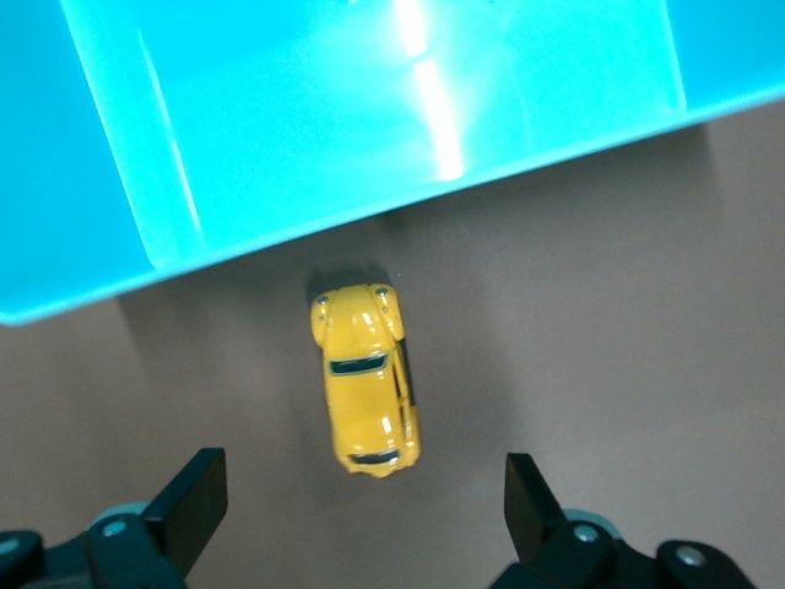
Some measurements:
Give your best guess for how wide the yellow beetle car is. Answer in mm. 45
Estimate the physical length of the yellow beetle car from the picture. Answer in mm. 103
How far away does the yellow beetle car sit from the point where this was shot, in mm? 247
